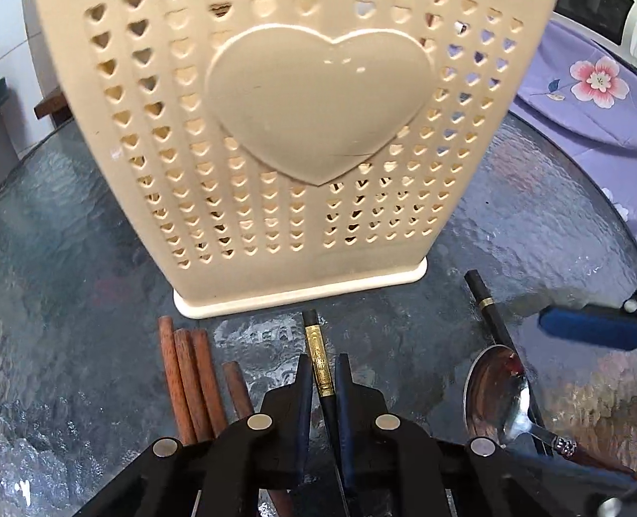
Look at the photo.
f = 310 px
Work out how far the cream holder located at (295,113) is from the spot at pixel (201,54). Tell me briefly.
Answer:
Estimated: 1.1 in.
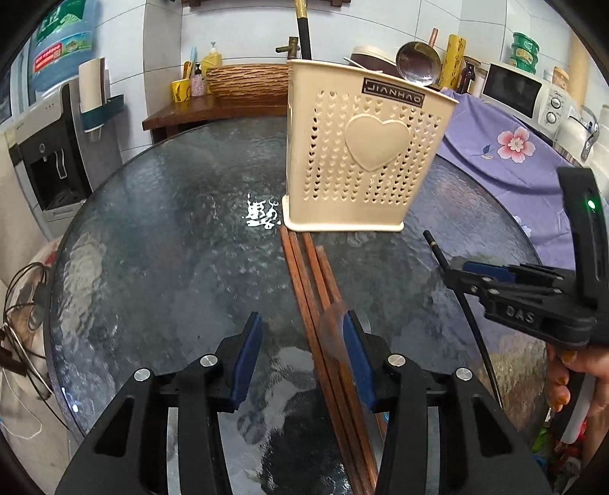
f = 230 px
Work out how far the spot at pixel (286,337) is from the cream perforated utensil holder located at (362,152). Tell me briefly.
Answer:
Estimated: 6.0 in.
